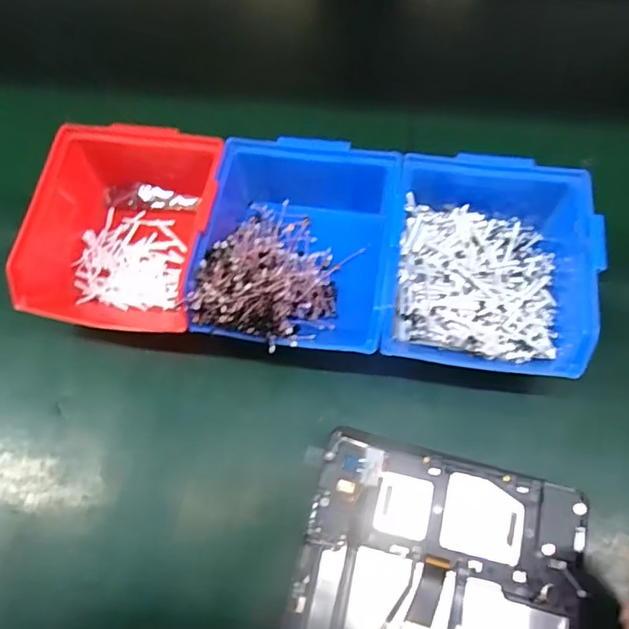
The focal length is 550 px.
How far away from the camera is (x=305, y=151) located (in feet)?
1.233

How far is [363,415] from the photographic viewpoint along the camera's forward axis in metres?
0.364

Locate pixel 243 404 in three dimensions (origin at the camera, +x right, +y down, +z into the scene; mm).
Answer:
(-48, 62, 371)

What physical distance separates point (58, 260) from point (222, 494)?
0.681 ft

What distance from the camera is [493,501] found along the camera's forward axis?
0.315 m

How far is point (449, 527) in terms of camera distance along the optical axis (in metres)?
0.309

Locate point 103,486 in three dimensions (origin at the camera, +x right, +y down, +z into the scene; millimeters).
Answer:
(-135, 110, 346)

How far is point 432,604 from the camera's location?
11.46 inches

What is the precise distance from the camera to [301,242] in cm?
40.6

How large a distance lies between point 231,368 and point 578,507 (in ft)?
0.757

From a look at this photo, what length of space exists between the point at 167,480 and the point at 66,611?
0.301 feet

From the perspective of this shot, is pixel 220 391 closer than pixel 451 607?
No

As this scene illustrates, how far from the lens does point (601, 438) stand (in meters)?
0.341

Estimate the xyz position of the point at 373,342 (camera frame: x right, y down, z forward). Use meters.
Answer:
(0.037, 0.017, 0.339)

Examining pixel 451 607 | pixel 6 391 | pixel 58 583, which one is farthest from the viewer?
pixel 6 391

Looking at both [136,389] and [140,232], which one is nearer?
[136,389]

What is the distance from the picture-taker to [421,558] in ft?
0.992

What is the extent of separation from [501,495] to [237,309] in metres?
0.189

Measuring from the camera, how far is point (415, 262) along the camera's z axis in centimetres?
38.0

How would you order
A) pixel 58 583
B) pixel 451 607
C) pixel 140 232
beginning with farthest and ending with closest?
pixel 140 232
pixel 58 583
pixel 451 607

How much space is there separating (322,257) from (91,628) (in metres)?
0.276

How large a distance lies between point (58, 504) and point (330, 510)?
0.564 feet
